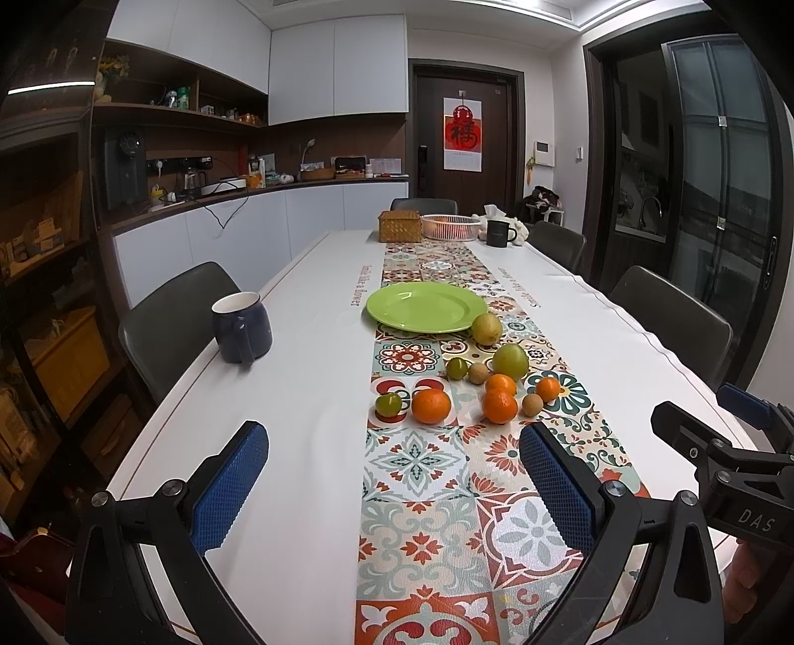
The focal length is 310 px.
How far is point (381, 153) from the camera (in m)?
2.073
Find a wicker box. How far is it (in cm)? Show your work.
Location: (395, 225)
Edge pixels: (379, 226), (421, 226)
Span in pixels = 421 - 379 = 42 px
True span ≈ 15.4 cm
Depth = focal length · true span / span in pixels = 310 · 15.4 / 42 = 113.7 cm
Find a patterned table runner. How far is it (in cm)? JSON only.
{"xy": [461, 547], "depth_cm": 19.7}
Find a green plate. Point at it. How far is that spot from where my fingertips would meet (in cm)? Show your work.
Where the fingertips would meet: pixel (392, 417), depth ≈ 13.1 cm
Green plate: pixel (426, 307), depth ≈ 57.1 cm
Ahead = object depth - fingertip depth = 57.1 - 13.1 = 44.0 cm
Right of the fingertips ≈ 6.1 cm
Down from the fingertips ≈ -9.0 cm
Straight-line distance = √(ahead² + right² + down²) = √(44.0² + 6.1² + (-9.0)²) = 45.3 cm
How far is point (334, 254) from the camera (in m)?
0.972
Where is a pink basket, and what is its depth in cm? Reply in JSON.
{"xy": [436, 227], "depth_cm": 113.0}
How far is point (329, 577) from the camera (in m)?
0.175
